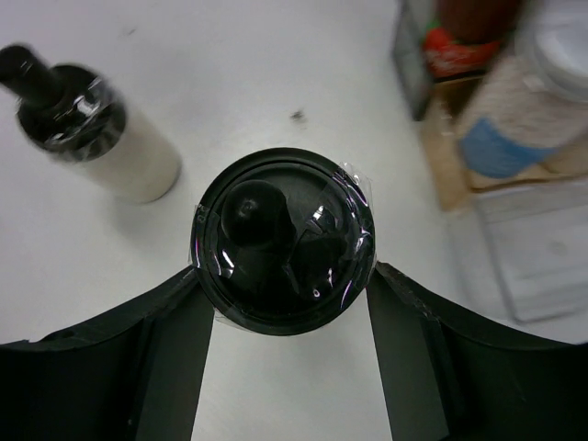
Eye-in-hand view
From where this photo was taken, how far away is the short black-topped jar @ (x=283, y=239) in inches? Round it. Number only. 4
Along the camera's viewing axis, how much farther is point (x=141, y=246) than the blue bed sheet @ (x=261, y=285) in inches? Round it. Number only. Blue bed sheet not found
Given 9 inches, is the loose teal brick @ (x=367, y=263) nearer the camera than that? Not found
